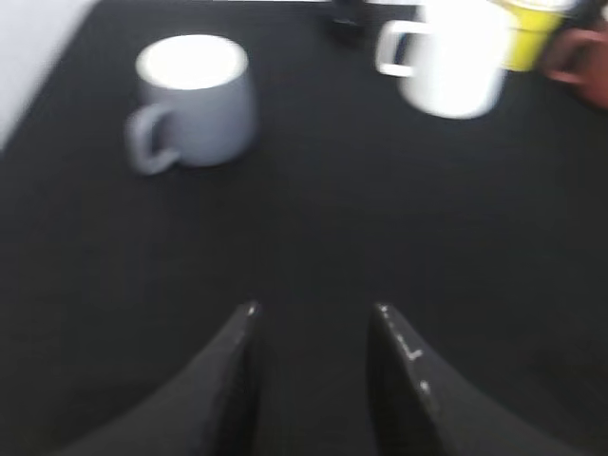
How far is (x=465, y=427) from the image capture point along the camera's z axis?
68 mm

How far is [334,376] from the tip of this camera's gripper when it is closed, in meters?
0.17

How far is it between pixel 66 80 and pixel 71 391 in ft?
1.06

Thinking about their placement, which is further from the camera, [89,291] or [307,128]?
[307,128]

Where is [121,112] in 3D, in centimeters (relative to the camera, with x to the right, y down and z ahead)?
(-16.9, -9.2, 43.4)

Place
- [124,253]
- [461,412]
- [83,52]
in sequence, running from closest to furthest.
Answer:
1. [461,412]
2. [124,253]
3. [83,52]

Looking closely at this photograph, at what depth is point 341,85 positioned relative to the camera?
481 millimetres

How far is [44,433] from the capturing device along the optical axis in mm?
249

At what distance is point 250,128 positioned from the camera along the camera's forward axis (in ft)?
1.30

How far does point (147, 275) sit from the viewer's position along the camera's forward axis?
1.040 ft

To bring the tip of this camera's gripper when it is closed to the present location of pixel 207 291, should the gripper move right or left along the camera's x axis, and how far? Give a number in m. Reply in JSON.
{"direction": "left", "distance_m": 0.067}

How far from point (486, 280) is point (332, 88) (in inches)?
9.81

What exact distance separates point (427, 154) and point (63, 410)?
0.33 m

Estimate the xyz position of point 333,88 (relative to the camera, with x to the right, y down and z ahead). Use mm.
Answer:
(30, -126, 476)

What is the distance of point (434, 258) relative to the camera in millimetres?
335

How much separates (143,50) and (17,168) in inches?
7.75

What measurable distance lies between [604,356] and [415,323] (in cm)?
11.6

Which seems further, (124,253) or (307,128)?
(307,128)

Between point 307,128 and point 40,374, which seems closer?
point 40,374

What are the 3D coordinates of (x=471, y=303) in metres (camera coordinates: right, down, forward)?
(0.111, 0.061, 0.312)

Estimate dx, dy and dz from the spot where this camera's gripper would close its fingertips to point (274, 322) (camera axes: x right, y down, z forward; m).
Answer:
(-0.022, 0.035, 0.177)

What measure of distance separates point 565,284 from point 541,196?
86 millimetres

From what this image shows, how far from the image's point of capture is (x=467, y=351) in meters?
0.29

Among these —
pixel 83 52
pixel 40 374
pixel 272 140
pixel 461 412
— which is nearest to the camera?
pixel 461 412

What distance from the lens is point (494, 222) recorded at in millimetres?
361

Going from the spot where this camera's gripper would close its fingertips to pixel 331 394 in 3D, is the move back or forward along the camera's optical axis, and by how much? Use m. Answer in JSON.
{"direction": "forward", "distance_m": 0.149}

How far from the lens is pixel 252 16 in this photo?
1.877 feet
